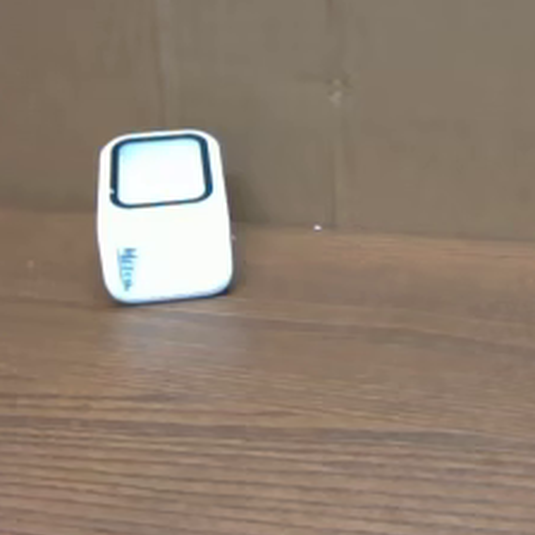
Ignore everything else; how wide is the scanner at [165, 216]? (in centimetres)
About 8.9 centimetres.
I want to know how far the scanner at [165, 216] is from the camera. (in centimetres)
About 53.1 centimetres.
